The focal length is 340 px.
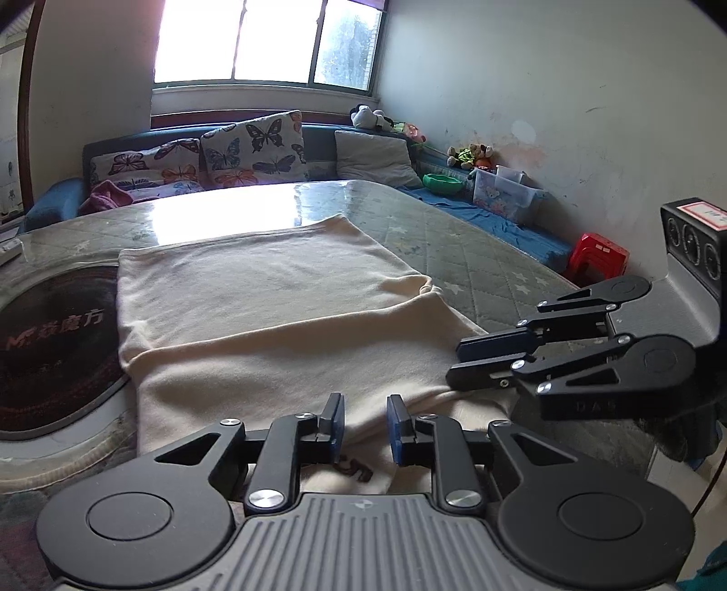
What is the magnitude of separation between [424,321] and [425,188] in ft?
6.93

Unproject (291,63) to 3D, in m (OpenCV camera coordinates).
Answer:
(-0.631, -2.176, 2.208)

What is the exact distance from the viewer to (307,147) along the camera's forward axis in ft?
6.28

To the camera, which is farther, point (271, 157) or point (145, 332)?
point (271, 157)

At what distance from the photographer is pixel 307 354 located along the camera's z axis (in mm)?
210

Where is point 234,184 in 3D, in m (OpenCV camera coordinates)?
(-0.707, -0.721, 1.613)

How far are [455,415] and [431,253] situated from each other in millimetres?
277

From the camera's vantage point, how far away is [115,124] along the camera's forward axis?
1.22 meters

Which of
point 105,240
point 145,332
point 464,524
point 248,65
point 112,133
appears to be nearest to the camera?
point 464,524

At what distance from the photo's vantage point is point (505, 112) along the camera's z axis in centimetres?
185.2

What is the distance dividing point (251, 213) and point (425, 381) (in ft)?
1.23

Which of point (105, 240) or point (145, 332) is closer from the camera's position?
point (145, 332)

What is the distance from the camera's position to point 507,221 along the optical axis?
1.84 meters

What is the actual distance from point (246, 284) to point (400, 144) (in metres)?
2.28

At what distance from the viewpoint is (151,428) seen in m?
0.14

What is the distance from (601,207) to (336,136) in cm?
173.1

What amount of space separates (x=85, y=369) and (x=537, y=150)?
2.36 m

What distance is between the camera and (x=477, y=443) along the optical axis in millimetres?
95

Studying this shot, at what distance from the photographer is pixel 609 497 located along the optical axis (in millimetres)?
48

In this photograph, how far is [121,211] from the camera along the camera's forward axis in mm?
424

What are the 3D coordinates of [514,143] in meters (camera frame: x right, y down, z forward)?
(1.006, -1.183, 1.887)

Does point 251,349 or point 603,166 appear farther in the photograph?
point 603,166

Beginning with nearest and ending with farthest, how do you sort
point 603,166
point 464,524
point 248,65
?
point 464,524 < point 603,166 < point 248,65
